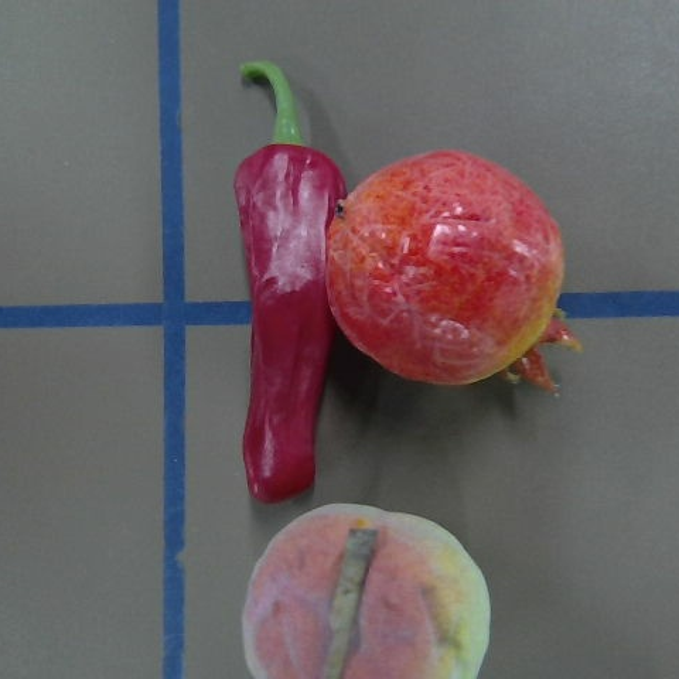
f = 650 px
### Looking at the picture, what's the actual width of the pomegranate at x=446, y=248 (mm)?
Somewhere near 68 mm.

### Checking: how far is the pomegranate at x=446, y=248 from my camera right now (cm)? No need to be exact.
About 17 cm.

